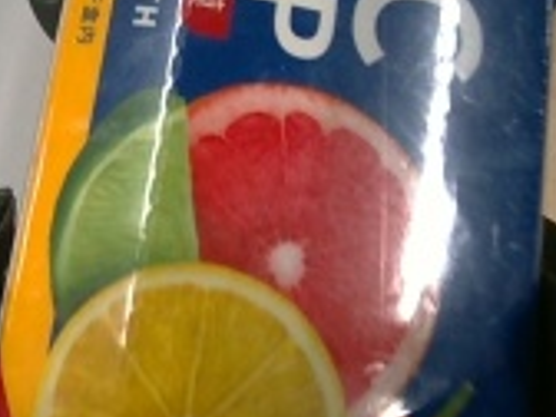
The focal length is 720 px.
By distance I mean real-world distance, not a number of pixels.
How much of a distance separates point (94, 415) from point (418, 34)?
4.7 centimetres

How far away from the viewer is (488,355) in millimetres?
67

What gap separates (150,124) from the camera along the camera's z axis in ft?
0.210

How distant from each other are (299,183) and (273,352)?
0.015 meters

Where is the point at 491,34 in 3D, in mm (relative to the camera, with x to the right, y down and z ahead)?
(21, -17, 77)

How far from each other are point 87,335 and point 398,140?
0.033m

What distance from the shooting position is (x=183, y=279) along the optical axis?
6.2 centimetres

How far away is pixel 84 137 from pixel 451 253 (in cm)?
3.5

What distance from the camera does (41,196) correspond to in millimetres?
62

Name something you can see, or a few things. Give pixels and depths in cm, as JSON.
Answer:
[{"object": "plastic wrap box", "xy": [282, 269], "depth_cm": 6.4}]

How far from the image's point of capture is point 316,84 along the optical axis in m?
0.068

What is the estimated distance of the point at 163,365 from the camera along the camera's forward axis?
0.061 m

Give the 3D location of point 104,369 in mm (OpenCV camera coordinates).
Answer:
(-15, 14, 60)

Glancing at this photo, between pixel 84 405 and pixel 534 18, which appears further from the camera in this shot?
pixel 534 18

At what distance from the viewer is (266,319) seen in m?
0.063

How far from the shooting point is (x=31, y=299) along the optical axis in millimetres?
60
